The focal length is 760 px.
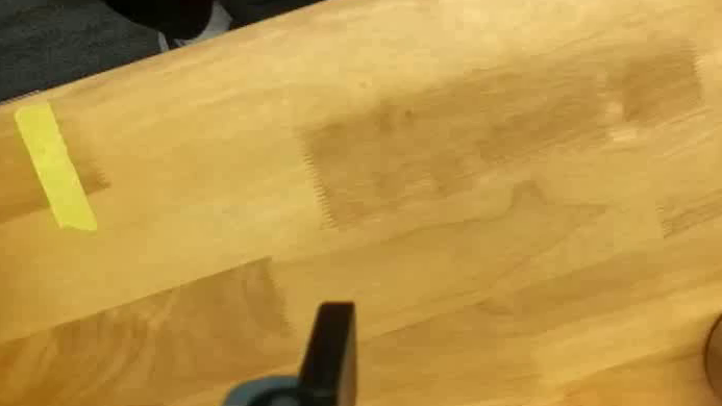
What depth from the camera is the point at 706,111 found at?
513 millimetres

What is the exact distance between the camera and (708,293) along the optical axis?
52.3 centimetres

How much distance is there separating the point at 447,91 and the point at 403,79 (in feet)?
0.100

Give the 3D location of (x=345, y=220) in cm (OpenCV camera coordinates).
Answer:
(-1.0, 1.2, 52.6)

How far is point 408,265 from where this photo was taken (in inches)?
20.74

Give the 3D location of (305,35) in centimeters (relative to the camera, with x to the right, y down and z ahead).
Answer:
(-3.6, -11.0, 51.8)

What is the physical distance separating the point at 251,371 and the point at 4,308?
0.563 feet

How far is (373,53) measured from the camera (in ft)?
1.696

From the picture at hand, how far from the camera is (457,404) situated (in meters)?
0.534

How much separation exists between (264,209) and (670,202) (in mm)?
280

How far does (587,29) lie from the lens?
51.1 cm

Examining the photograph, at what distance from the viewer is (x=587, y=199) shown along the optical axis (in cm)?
52.0

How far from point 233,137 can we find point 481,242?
0.598 feet

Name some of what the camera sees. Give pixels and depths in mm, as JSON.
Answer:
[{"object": "yellow tape strip", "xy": [56, 169], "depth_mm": 529}]

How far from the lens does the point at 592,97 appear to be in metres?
0.514
